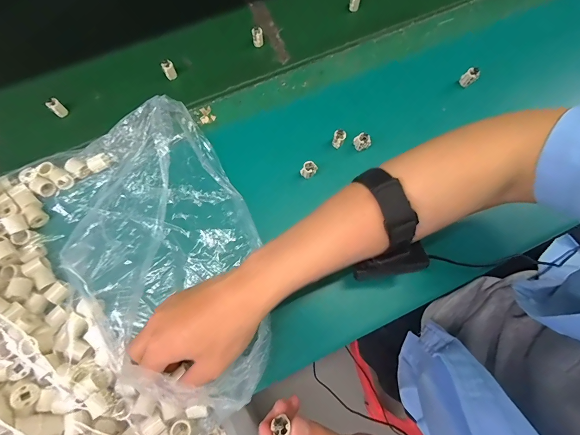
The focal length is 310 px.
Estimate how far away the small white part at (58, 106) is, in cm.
40.6
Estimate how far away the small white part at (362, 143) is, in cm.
38.3
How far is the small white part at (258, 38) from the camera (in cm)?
44.3
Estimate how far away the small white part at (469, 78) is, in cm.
41.4
